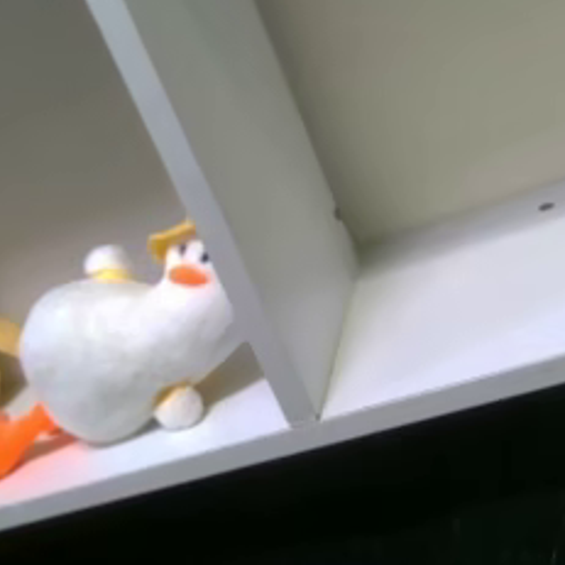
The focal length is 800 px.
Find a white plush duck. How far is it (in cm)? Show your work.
Pixel: (128, 338)
Edge pixels: (65, 285), (114, 439)
Size in pixels = sqrt((114 - 65)^2 + (439 - 285)^2) = 162 px
Real size: about 7.3 cm
Depth = focal length * real size / size in pixels = 800 * 7.3 / 162 = 36.0 cm
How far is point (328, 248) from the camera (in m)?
0.42
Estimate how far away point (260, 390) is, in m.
0.36
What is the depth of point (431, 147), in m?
0.47
